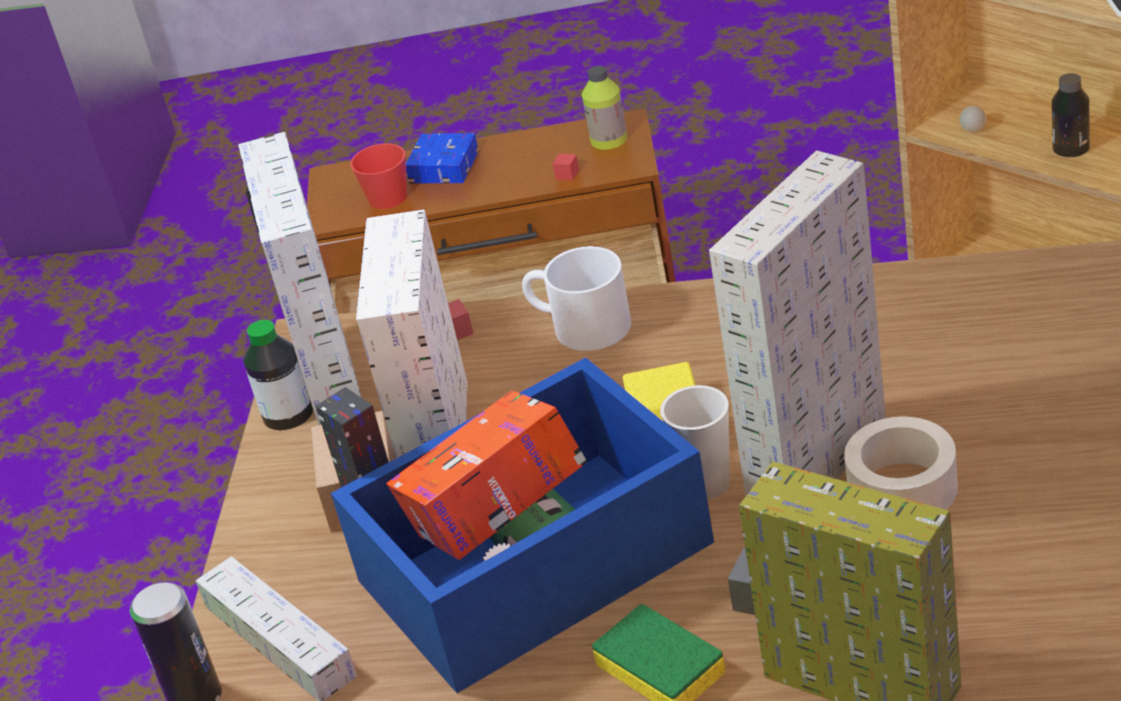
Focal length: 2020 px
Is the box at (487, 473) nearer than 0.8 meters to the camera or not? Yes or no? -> no
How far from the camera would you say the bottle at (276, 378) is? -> 2.21 meters
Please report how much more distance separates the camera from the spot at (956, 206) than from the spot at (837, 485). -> 1.42 meters
